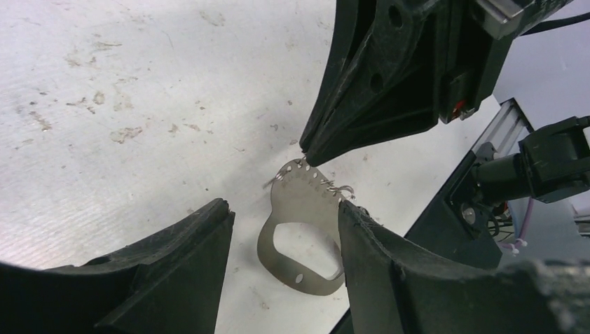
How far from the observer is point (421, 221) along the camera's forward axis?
1.209ft

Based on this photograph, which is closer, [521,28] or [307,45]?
[521,28]

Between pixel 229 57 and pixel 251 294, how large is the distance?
0.216 m

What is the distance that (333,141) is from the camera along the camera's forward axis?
17.6 cm

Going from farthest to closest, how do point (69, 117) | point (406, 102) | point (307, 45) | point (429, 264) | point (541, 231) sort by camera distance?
point (541, 231) → point (307, 45) → point (69, 117) → point (406, 102) → point (429, 264)

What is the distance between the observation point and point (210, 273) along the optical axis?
113 millimetres

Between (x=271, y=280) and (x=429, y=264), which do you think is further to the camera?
(x=271, y=280)

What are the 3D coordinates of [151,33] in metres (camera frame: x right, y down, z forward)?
(-0.124, -0.115, 0.259)

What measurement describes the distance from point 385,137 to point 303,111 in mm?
150

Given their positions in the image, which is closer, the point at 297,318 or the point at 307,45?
the point at 297,318

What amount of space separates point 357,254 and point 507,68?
70.8 cm

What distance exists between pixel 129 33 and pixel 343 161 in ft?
0.759

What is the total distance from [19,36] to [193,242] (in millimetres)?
225

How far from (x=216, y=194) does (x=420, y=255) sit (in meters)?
0.191

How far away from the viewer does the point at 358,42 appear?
0.139 m

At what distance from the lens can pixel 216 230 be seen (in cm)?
11.9

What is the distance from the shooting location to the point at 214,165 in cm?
25.2

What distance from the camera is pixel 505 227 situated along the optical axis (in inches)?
18.67

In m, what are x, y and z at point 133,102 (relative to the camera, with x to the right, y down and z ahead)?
(-0.125, -0.050, 0.233)

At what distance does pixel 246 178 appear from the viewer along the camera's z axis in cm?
26.3

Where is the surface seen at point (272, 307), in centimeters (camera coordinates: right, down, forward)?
(-1.8, 11.2, 23.9)

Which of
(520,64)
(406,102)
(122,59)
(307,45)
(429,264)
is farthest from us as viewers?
(520,64)

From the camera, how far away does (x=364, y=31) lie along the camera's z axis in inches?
5.33
